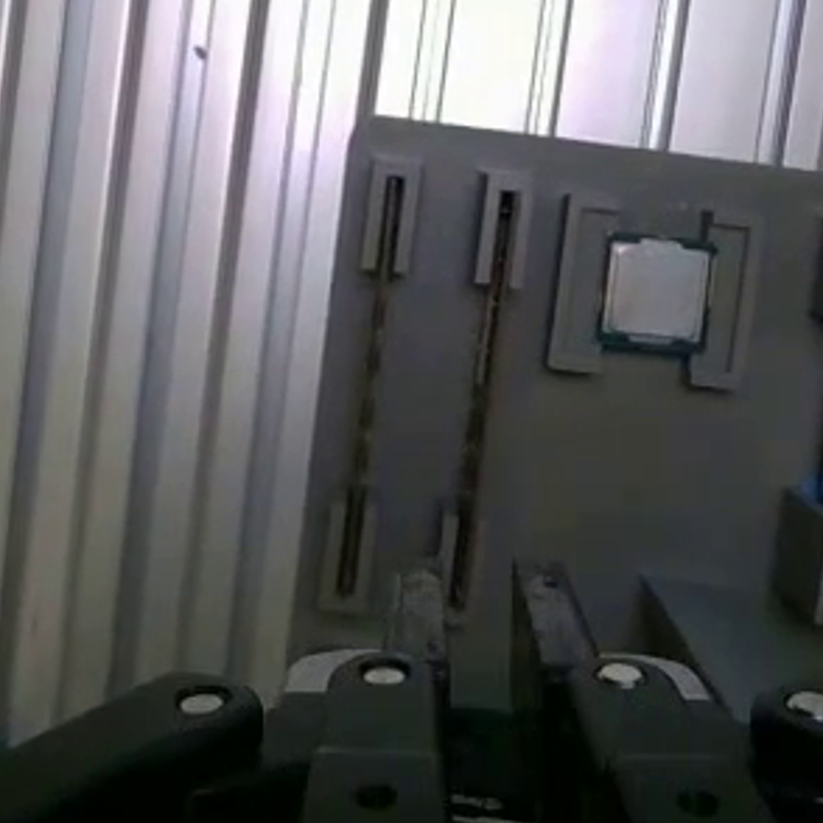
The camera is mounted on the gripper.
To tow the processor chip at column 650, row 292 closer to the centre of the photo, which side of it should the rope be tied to, left or right?
Answer: Left
From the camera's view, the ram is on which side of the processor chip at column 650, row 292: right or left?
Answer: Left
